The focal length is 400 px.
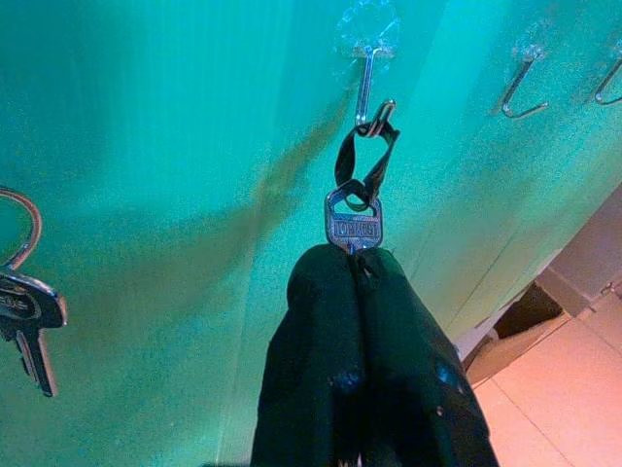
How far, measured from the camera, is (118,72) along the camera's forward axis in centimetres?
8.2

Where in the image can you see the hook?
[366, 86]

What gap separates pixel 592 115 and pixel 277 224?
0.775ft

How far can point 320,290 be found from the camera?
75 millimetres

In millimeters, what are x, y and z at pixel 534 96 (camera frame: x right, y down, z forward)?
(105, -65, 188)

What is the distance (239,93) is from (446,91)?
8.2cm

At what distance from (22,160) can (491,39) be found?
14.6cm

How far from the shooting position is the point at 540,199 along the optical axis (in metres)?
0.32

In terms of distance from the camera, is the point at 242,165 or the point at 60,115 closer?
the point at 60,115

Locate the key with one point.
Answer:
[354,225]

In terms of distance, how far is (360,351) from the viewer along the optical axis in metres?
0.07

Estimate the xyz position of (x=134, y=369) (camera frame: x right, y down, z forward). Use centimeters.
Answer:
(-7.2, 5.5, 15.8)

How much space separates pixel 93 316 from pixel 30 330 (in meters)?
0.03

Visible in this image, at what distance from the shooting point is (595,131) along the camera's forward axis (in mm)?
281

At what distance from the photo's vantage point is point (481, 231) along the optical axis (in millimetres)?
279

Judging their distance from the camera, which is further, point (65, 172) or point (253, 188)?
point (253, 188)

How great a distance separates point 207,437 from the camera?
255 millimetres

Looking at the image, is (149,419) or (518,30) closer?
(518,30)

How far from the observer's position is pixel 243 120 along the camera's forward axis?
10.7 cm
